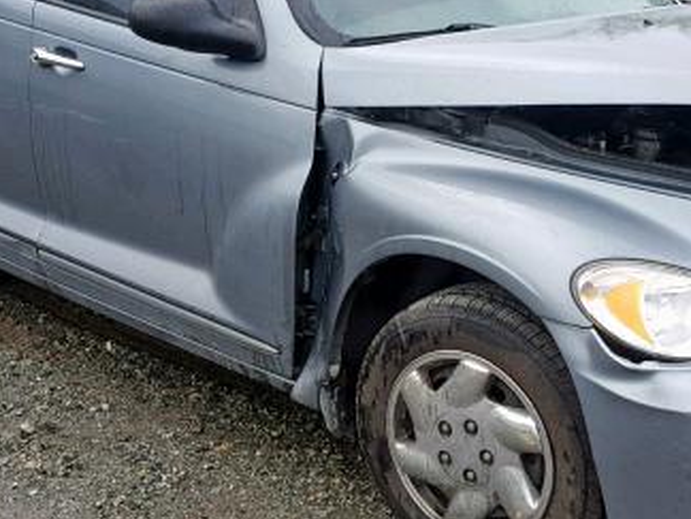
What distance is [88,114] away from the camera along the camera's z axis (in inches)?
161

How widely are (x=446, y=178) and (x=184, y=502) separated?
1.22 m

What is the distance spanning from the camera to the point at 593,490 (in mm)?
3069

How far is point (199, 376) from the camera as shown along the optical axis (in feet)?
15.1

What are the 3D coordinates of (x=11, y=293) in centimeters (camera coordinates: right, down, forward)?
(-132, 13, 541)

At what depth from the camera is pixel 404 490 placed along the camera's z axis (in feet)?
11.4

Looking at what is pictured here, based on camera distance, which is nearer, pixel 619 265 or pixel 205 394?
pixel 619 265

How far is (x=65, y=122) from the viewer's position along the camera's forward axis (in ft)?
13.7

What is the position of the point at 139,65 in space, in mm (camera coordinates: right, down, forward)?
(-599, -566, 3931)

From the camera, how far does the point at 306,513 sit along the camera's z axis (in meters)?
3.72

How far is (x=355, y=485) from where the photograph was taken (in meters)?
3.87

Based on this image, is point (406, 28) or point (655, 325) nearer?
point (655, 325)

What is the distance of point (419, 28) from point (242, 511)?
1424 millimetres

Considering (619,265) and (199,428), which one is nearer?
(619,265)

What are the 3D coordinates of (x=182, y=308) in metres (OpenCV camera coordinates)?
(-0.47, 0.14, 3.94)

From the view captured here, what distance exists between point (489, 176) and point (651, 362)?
63 cm

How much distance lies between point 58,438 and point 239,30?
1421 millimetres

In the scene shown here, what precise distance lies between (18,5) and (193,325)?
48.7 inches

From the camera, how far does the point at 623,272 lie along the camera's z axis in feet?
9.72

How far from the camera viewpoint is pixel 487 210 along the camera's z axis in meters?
3.18

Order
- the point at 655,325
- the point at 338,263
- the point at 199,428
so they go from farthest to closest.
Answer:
the point at 199,428 > the point at 338,263 > the point at 655,325

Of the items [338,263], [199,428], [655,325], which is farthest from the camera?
[199,428]

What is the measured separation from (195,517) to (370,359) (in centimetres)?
67
